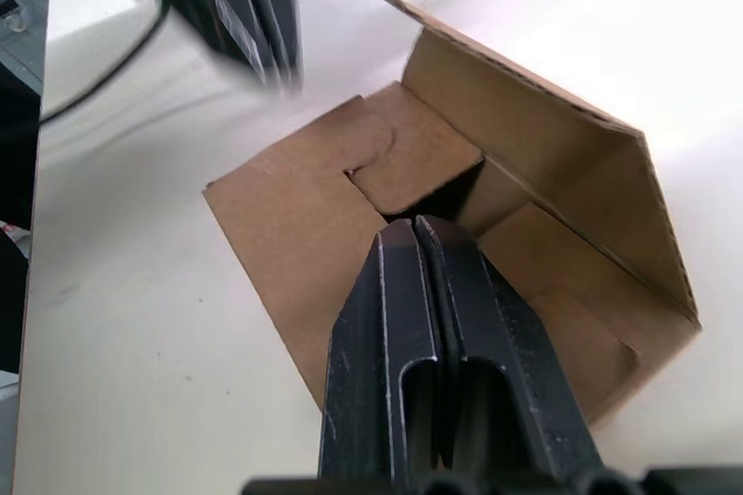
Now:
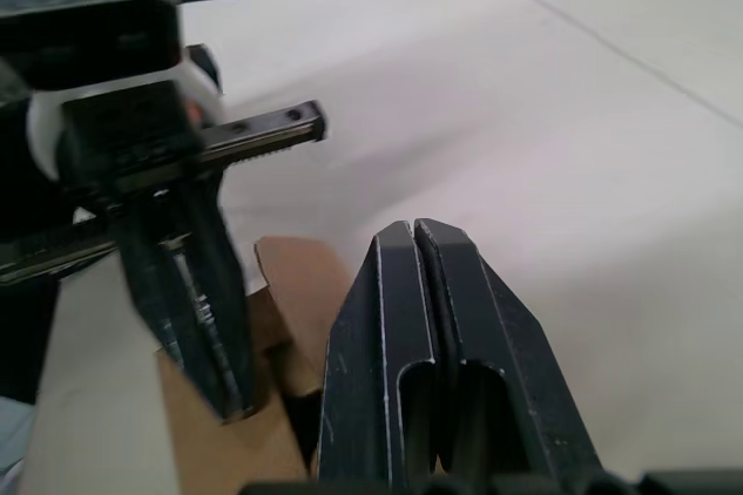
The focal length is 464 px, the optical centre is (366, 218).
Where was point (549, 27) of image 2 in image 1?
out of view
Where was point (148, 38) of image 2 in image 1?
out of view
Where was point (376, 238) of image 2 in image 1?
on the gripper
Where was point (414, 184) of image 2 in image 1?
hidden
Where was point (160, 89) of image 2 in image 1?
out of view
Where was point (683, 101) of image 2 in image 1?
out of view
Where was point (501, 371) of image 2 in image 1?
on the gripper
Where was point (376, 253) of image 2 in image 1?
on the gripper
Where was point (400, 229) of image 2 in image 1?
on the gripper
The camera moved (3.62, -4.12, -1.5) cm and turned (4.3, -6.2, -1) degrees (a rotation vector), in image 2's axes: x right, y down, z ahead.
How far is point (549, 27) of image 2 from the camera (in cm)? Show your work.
Match in image 1: out of view, so can't triangulate
Depth by eye ≈ 33.7 cm
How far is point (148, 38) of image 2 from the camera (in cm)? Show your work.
Match in image 1: out of view, so can't triangulate
Depth by eye ≈ 11.0 cm
